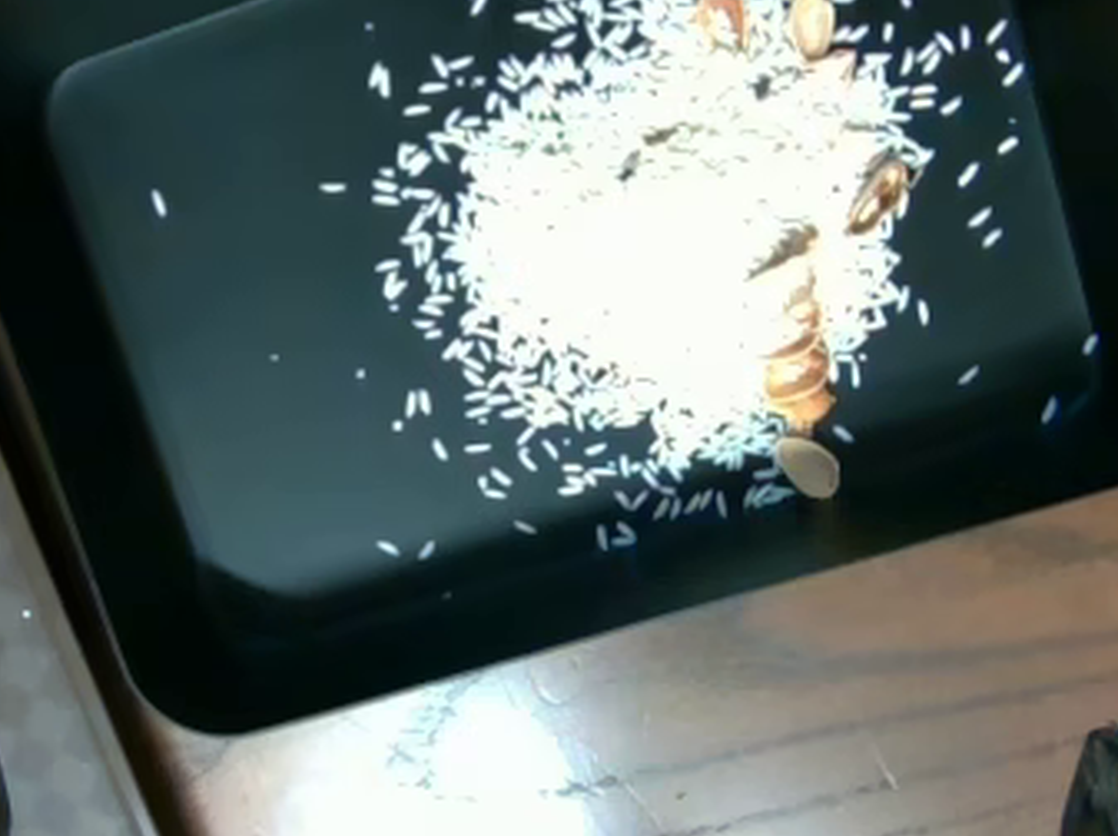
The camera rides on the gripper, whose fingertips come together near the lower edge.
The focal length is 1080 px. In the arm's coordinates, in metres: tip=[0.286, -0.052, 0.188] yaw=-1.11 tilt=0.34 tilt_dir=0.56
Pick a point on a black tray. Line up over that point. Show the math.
Black tray: at (150, 68)
Spot straight below the gripper: (548, 486)
Error right in the picture ≈ -0.106 m
Error up in the picture ≈ 0.111 m
Picture right, in the arm's axes = (cos(yaw), sin(yaw)) = (cos(-1.11), sin(-1.11)) = (0.445, -0.896)
Picture up, in the arm's axes = (-sin(yaw), cos(yaw)) = (0.896, 0.445)
Move = error right * picture right + error up * picture up = -0.106 * (0.445, -0.896) + 0.111 * (0.896, 0.445) = (0.052, 0.144) m
Goal = tip + move = (0.286, -0.052) + (0.052, 0.144) = (0.338, 0.092) m
Distance to move = sqrt(0.052^2 + 0.144^2) = 0.153 m
Lined up before moving (within 0.02 m)? 0.153 >= 0.02, so no
